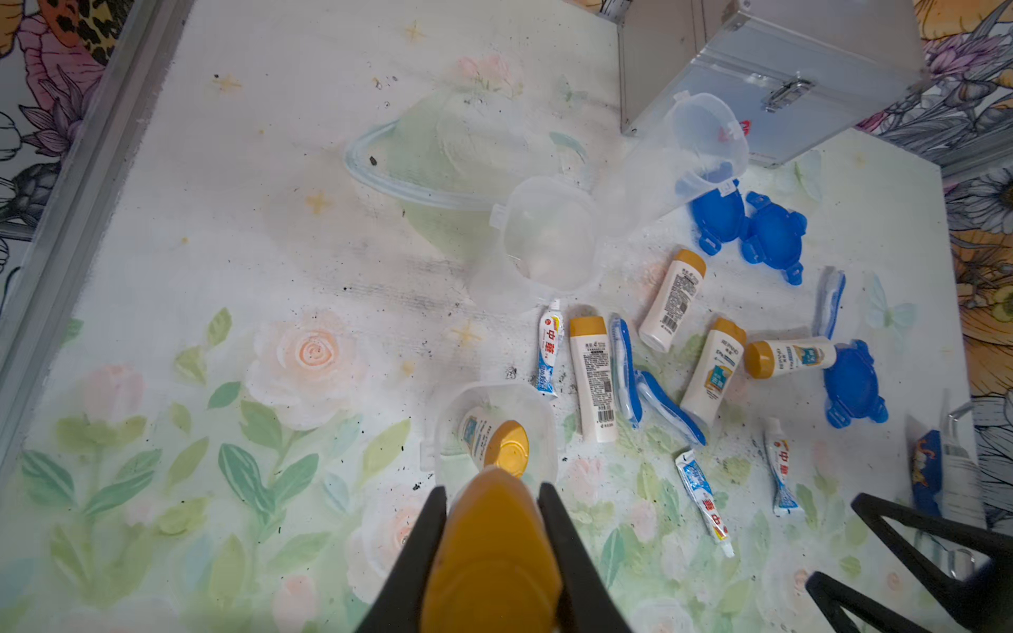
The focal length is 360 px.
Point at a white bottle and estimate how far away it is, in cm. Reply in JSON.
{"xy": [726, 339], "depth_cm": 41.1}
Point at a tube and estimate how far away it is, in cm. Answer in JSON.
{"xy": [691, 476], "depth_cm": 38.6}
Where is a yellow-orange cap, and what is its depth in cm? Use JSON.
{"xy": [585, 326], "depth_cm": 36.7}
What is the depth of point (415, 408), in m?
0.33
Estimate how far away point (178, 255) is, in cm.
30.2
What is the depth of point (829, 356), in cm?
44.2
